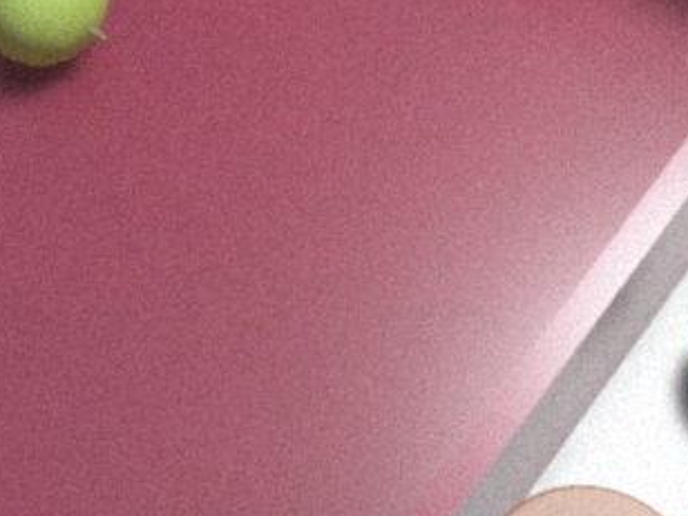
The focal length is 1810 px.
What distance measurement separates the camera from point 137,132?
0.81 m

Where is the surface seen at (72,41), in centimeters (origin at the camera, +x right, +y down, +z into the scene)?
(-12.1, -9.6, 80.1)

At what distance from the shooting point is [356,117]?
816 millimetres

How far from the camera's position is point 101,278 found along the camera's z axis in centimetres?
78.4

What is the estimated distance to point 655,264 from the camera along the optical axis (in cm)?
68.9

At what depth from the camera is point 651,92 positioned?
81.7cm

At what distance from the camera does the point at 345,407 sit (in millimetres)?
755

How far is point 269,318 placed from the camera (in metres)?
0.77

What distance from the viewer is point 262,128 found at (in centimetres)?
81.4

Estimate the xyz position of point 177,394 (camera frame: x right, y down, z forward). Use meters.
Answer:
(-0.070, 0.057, 0.760)

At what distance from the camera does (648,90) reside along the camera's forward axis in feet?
2.68
